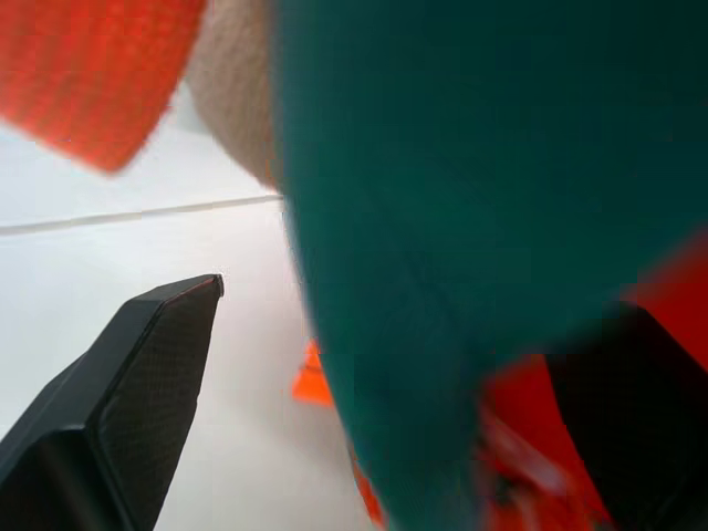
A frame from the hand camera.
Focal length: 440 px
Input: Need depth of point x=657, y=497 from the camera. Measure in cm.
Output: 6.2 centimetres
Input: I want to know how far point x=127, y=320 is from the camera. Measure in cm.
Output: 7.1 centimetres
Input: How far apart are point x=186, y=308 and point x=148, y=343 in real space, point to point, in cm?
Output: 1.5 centimetres
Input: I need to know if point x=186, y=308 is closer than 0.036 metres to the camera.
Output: no
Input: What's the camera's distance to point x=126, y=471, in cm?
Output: 5.9 centimetres
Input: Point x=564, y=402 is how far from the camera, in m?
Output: 0.083 metres
